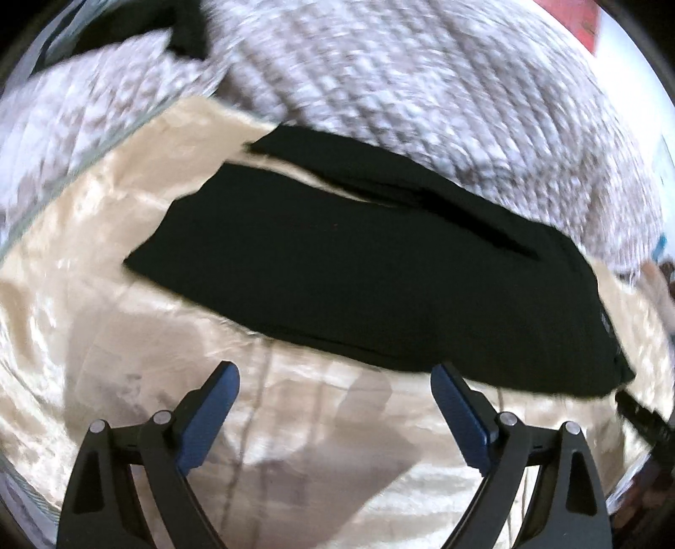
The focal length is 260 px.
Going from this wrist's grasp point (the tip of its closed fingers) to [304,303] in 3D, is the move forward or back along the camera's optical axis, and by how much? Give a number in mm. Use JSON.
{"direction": "forward", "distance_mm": 26}

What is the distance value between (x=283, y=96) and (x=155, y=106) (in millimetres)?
199

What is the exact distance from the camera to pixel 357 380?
0.14 metres

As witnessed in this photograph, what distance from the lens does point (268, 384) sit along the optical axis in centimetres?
13.2

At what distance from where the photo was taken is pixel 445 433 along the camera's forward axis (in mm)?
125

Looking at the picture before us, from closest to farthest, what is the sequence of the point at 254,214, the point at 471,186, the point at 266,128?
the point at 254,214 → the point at 266,128 → the point at 471,186

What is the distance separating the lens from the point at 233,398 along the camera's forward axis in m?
0.10

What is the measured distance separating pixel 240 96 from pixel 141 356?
0.41 meters

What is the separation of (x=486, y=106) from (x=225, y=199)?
16.99 inches

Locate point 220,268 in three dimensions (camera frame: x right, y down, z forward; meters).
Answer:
(-0.073, -0.013, 0.157)

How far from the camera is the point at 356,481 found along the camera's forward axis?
10.5 centimetres

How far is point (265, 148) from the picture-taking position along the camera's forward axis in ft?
0.86

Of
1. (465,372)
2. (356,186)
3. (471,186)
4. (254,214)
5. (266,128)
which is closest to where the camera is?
(465,372)

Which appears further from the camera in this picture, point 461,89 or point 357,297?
point 461,89

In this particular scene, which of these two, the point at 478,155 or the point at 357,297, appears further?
the point at 478,155

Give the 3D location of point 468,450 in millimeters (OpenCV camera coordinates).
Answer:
(48, 58, 70)

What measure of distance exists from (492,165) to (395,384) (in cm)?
41.7

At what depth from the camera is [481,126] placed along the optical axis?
32.1 centimetres

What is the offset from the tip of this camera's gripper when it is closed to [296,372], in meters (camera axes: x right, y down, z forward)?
(-0.020, 0.012, 0.009)

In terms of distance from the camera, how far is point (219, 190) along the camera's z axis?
0.20m

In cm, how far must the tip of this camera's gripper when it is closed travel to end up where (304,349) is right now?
2.2

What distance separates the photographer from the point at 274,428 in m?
0.12

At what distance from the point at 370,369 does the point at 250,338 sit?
72 millimetres

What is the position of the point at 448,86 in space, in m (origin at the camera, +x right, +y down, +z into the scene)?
(0.189, -0.332, 0.299)

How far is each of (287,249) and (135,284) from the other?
0.11 metres

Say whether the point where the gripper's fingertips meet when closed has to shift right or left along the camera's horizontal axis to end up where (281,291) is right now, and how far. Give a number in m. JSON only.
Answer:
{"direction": "left", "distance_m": 0.032}

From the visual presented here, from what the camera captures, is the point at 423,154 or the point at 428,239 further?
the point at 423,154
